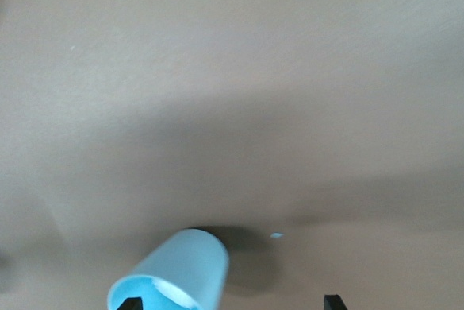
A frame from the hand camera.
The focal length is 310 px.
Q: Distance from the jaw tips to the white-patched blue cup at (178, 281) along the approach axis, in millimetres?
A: 30
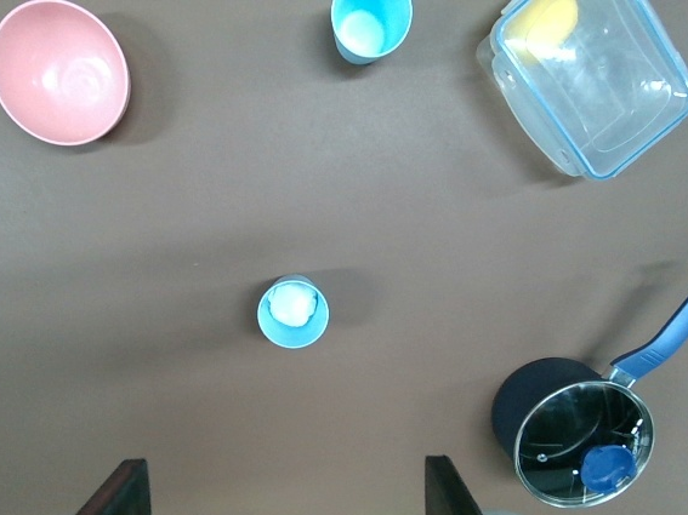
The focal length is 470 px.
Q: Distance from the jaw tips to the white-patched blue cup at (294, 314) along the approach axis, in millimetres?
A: 410
